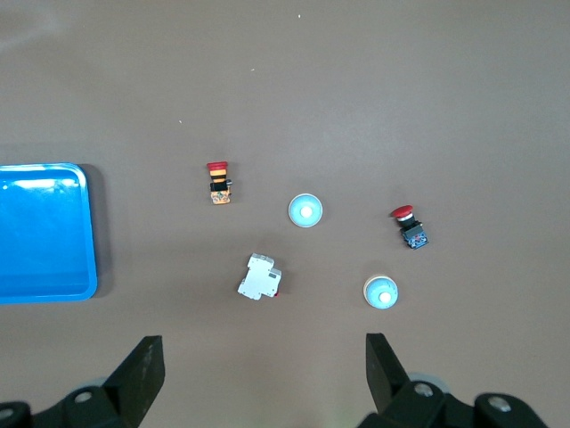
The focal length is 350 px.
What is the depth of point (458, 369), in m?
0.692
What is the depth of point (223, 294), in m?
0.684
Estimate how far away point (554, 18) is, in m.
0.620
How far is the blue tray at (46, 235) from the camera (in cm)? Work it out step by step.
Real size ≈ 26.2 cm
Edge pixels: (43, 164), (48, 301)
Size in pixels = √((48 - 43)² + (301 - 164)²) = 137 px
Distance = focal length · real size / size in pixels = 350 · 26.2 / 137 = 66.9 cm
